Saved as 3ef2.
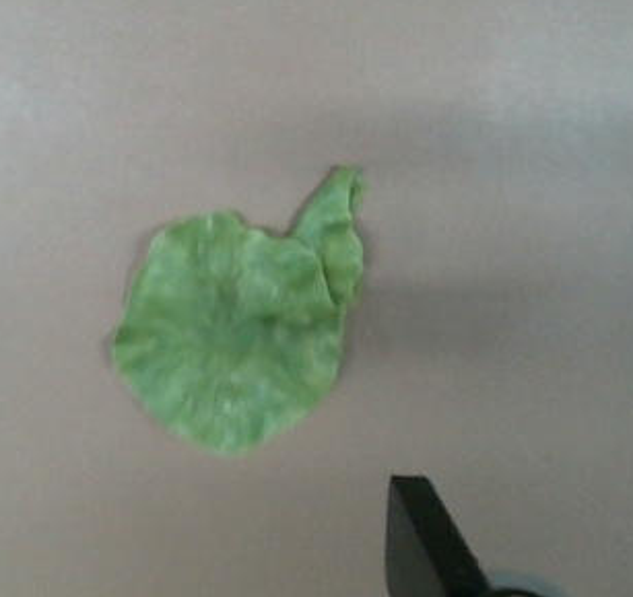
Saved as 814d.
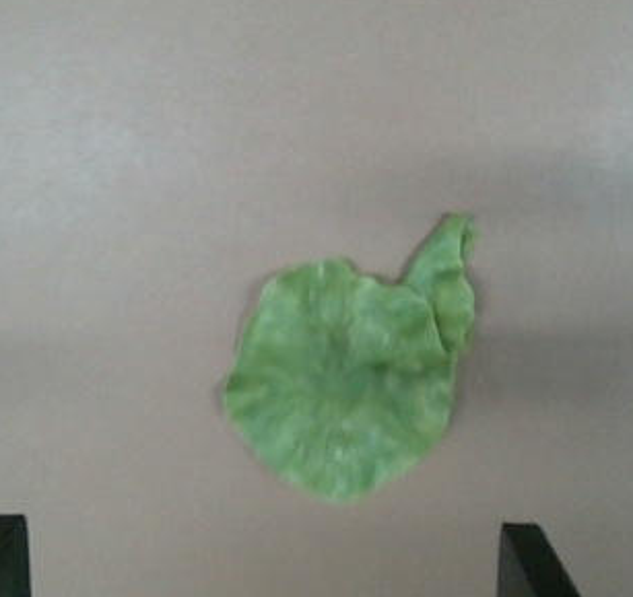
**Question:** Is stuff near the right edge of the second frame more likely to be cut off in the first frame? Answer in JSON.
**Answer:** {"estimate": "no"}

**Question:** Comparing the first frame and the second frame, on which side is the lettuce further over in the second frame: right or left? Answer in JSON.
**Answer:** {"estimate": "right"}

